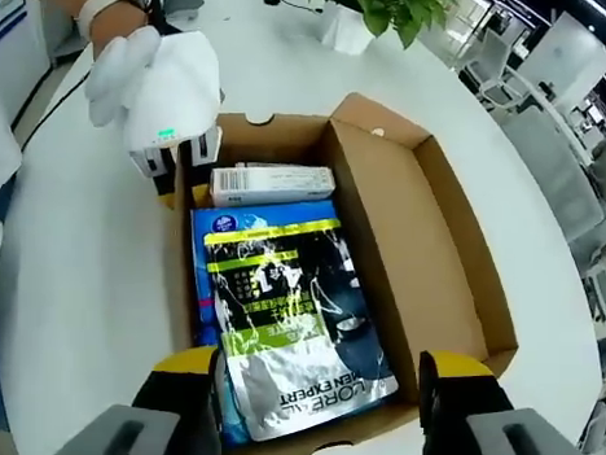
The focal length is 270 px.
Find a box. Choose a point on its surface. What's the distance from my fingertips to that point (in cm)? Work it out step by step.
Where the fingertips would meet: pixel (330, 341), depth ≈ 12.8 cm
Box: pixel (253, 186), depth ≈ 24.4 cm
Ahead = object depth − fingertip depth = 24.4 − 12.8 = 11.6 cm
Right of the fingertips ≈ -6.1 cm
Down from the fingertips ≈ -9.6 cm
Total distance = √(ahead² + right² + down²) = √(11.6² + (-6.1)² + (-9.6)²) = 16.2 cm
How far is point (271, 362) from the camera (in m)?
0.18
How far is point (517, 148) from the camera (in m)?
0.69
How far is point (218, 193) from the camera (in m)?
0.23
